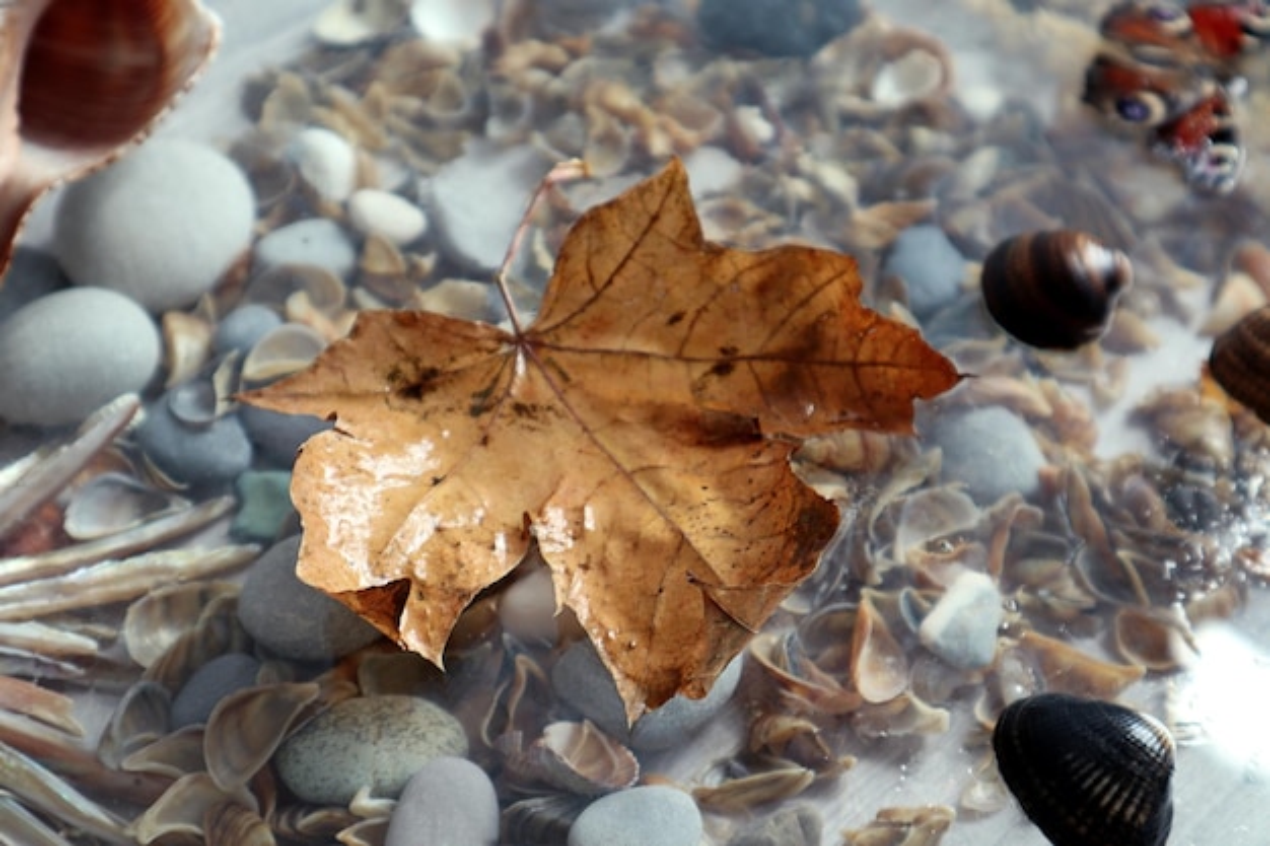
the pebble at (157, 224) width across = 3.3 cm.
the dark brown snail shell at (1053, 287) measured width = 2.4 cm.
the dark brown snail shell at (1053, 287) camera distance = 33.0 cm.
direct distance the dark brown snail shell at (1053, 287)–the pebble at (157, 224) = 14.5 cm.
